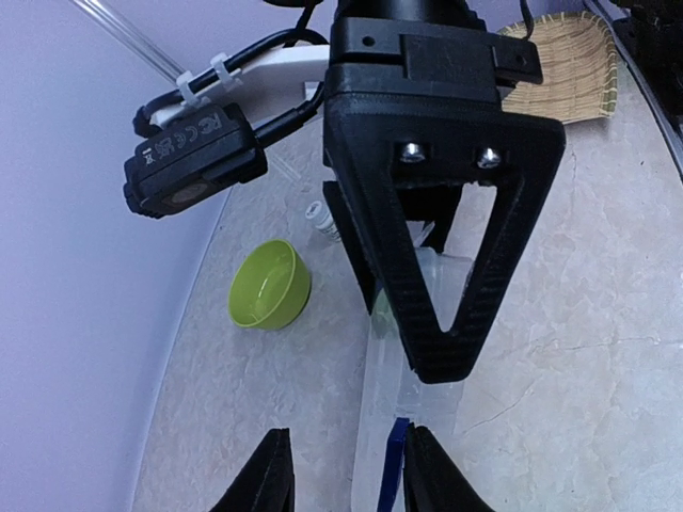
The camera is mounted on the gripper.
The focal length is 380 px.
Compute the norm of the vector from the surface at (114, 181) to the surface at (334, 34). [centimeters] About 63.2 cm
How far does the surface at (93, 418) lie from the point of view of this shot in centimeters? About 47.6 cm
Quick one: depth of the surface at (473, 304) in centimeters? About 9.7 cm
Guess how far the surface at (334, 34) is from the lens. [centimeters] About 9.0 cm
